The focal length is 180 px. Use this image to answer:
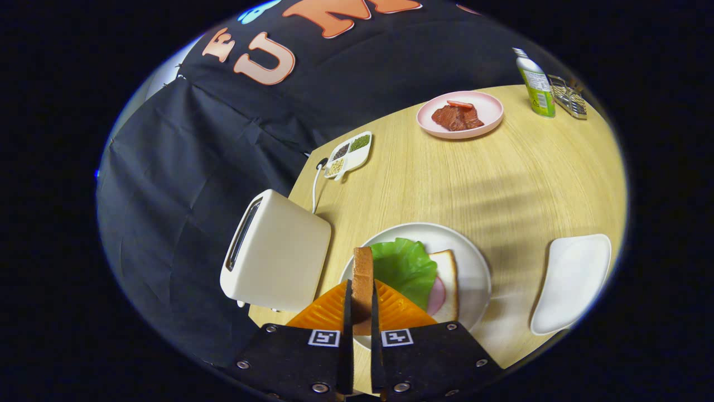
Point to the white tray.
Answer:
[574, 281]

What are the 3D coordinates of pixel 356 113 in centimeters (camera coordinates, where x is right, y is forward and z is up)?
(-2.4, 68.0, 45.9)

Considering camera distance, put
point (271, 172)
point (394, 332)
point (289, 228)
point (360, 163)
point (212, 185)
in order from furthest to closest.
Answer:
1. point (271, 172)
2. point (212, 185)
3. point (360, 163)
4. point (289, 228)
5. point (394, 332)

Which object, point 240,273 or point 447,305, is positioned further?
point 240,273

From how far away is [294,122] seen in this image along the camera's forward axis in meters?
0.85

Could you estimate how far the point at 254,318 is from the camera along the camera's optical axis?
15.45 inches

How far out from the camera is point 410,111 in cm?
46.8

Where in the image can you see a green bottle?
[535,84]

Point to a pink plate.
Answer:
(486, 115)

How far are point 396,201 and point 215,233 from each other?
84.5cm

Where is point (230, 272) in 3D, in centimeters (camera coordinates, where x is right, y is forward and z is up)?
(-20.5, 21.3, -11.4)

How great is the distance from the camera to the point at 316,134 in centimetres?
91.2

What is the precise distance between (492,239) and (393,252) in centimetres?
13.5

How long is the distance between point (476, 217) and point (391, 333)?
0.21 meters

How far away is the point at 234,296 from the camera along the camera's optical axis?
0.19m

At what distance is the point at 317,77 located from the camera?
20.27 inches

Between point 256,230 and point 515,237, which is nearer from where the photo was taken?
point 515,237

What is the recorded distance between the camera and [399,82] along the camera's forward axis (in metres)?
0.47

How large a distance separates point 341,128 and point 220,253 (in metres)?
0.91

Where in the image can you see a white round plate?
(474, 263)

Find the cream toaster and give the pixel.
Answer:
(275, 252)

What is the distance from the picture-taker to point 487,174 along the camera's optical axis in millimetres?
227

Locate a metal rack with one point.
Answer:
(569, 97)
